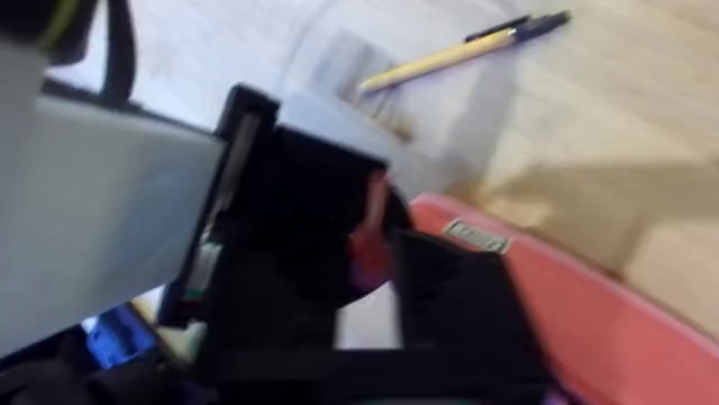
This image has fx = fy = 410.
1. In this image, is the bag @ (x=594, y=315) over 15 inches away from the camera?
no
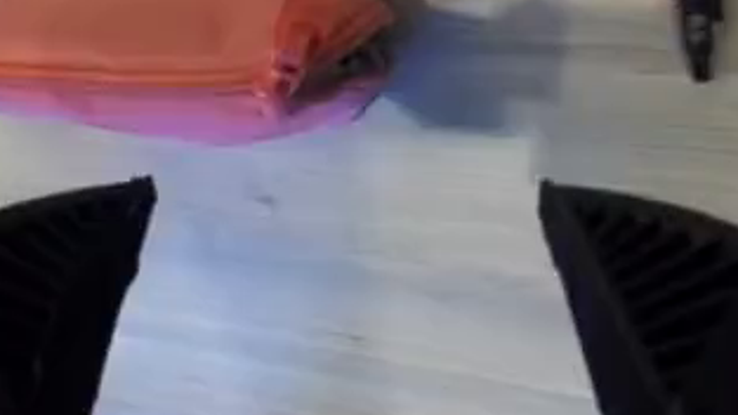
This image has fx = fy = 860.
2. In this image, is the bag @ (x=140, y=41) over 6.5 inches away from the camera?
yes
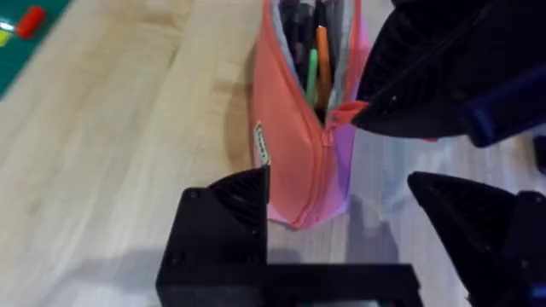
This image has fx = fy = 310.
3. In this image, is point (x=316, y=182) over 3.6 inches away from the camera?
yes
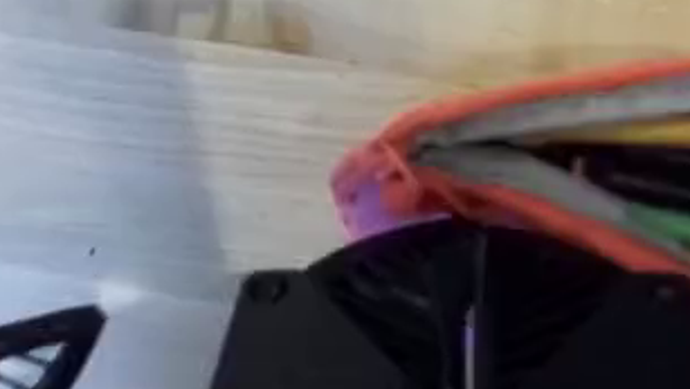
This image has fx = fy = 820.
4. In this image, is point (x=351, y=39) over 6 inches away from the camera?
yes
